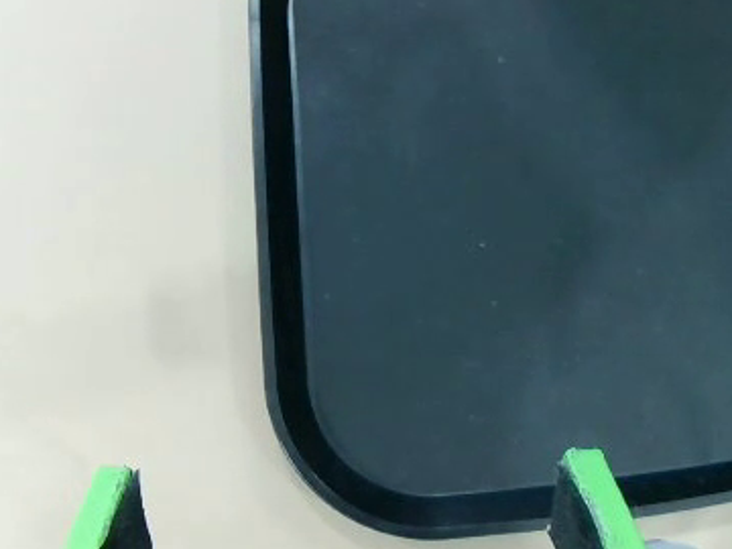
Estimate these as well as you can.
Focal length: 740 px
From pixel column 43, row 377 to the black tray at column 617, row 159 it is 243 millimeters.
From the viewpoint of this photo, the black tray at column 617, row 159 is 277 millimeters away.
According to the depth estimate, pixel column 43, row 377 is 273 millimeters from the camera.
